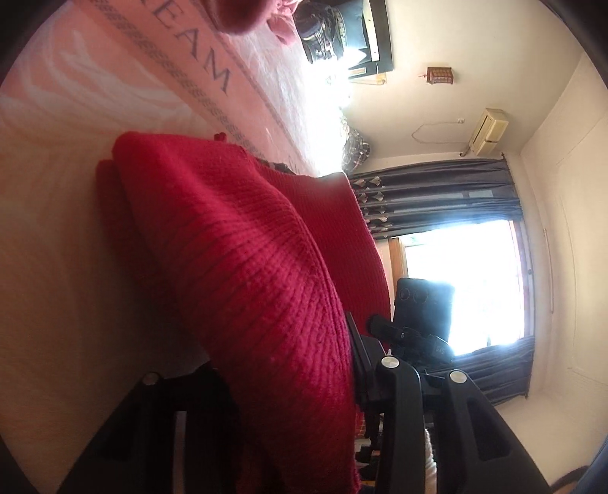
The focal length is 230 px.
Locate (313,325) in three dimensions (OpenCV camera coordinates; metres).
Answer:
(0.003, 0.023, 0.077)

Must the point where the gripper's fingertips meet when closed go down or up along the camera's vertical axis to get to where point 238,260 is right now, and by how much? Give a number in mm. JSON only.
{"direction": "up", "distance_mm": 34}

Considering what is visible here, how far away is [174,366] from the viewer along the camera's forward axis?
4.00 inches

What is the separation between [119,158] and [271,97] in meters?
0.292

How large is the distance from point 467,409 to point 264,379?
0.219ft

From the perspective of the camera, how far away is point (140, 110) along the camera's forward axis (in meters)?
0.085

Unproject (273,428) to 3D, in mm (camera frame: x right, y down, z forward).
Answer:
(-10, 55, 60)

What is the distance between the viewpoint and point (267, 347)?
0.063 metres

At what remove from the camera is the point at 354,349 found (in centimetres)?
9.0

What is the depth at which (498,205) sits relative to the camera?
7.003 feet

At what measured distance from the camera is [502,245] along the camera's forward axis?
2.145m

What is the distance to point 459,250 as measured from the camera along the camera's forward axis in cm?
239.2

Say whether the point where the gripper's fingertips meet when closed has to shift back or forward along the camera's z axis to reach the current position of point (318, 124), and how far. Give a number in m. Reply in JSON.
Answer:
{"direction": "forward", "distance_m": 0.538}

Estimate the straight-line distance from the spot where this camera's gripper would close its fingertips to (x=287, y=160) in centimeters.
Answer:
27.6

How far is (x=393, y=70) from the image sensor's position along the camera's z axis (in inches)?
53.38

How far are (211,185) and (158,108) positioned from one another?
0.073 meters

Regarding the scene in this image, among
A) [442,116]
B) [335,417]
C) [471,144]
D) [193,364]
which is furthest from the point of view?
[471,144]

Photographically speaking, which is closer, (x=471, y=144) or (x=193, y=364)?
(x=193, y=364)

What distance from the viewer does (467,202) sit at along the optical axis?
2300 mm

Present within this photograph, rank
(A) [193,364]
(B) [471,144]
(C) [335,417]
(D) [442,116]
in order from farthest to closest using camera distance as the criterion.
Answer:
1. (B) [471,144]
2. (D) [442,116]
3. (A) [193,364]
4. (C) [335,417]

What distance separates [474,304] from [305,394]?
307.3 centimetres

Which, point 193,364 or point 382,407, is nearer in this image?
point 382,407

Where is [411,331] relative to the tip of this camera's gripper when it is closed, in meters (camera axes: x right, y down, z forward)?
(0.099, 0.032, 0.059)

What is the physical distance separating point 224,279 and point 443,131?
3.014 metres

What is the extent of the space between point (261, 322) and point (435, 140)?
3.135m

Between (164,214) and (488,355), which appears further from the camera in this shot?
(488,355)

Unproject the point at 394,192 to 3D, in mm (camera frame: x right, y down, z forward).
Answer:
(1116, -813, 2638)
